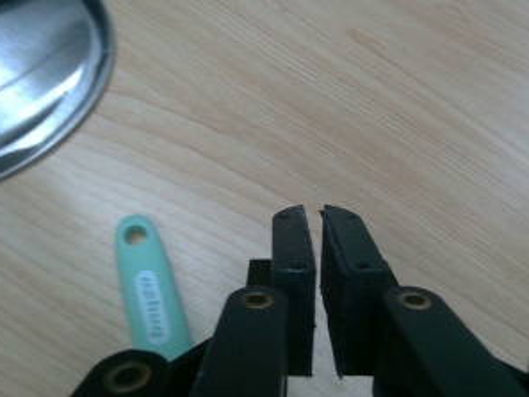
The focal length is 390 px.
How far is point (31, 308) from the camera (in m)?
0.126
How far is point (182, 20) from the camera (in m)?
0.185
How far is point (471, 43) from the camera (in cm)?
21.0
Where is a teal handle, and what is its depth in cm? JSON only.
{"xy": [159, 328], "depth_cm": 12.4}
